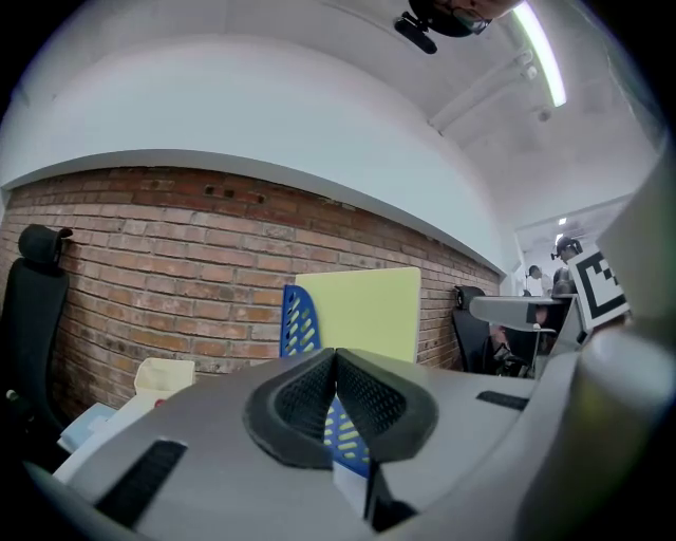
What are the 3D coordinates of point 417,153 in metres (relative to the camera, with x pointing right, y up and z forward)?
(0.533, 0.776, 0.838)

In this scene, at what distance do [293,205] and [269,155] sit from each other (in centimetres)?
19.7

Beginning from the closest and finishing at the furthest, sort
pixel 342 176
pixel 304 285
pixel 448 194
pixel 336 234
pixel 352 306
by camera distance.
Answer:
1. pixel 352 306
2. pixel 304 285
3. pixel 342 176
4. pixel 336 234
5. pixel 448 194

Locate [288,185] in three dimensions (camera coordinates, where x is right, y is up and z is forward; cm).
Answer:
(-17.2, 31.5, 52.5)

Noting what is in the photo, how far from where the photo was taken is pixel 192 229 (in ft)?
1.333

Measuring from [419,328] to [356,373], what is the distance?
866 millimetres

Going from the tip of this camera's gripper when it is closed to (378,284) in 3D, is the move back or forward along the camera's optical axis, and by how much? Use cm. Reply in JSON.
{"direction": "forward", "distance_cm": 13.0}

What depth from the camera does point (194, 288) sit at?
39.2 cm

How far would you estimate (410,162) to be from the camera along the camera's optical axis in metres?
0.766

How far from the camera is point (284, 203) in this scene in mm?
557

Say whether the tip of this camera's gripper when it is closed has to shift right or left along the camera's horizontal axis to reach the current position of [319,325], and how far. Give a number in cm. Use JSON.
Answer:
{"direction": "left", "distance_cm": 3.7}

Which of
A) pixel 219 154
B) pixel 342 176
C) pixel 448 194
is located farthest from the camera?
pixel 448 194

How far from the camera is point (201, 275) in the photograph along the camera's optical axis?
40.5 cm

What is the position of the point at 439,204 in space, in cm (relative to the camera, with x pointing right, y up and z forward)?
(63.1, 41.2, 83.0)

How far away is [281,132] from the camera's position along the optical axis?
1.437 ft

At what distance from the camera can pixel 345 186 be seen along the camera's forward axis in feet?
1.716

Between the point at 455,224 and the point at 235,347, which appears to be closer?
the point at 235,347

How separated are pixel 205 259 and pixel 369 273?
1.618ft

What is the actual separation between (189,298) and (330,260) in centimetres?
49.4

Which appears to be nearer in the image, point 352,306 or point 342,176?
point 352,306

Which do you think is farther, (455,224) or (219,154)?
(455,224)

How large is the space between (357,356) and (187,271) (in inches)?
22.03

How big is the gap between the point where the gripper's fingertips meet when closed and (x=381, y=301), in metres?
0.137

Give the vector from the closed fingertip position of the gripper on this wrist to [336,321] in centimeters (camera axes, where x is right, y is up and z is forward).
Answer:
(-0.8, -3.0, 14.7)

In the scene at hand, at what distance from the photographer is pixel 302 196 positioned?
23.27 inches

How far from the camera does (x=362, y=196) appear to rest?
0.568 meters

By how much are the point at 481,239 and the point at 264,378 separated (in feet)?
5.766
